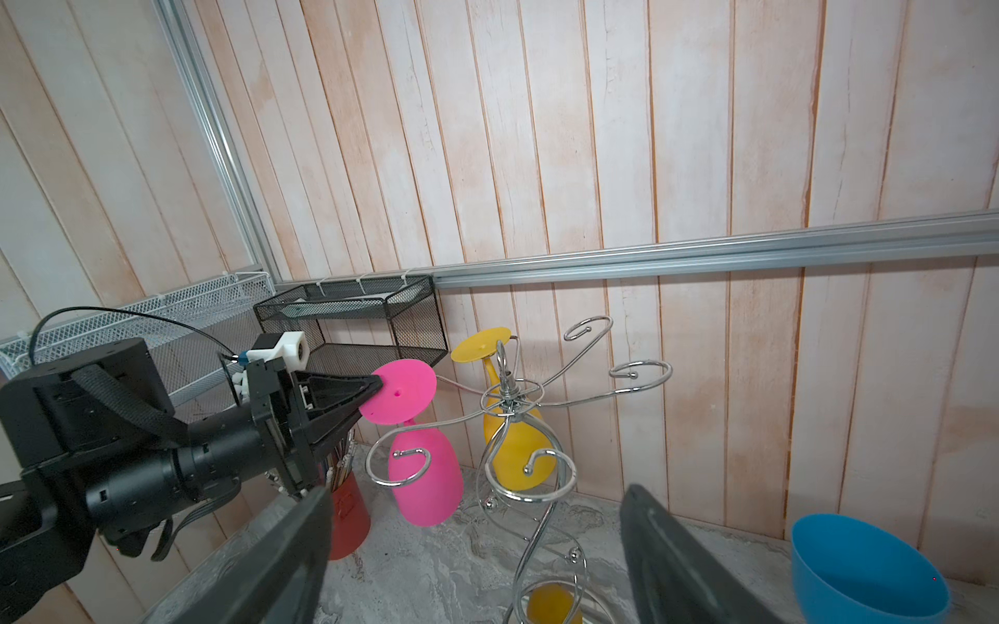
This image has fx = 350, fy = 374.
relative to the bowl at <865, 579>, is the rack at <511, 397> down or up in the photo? Up.
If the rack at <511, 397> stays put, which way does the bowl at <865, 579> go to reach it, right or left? Left.
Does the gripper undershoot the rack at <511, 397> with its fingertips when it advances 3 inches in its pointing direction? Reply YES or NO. YES.
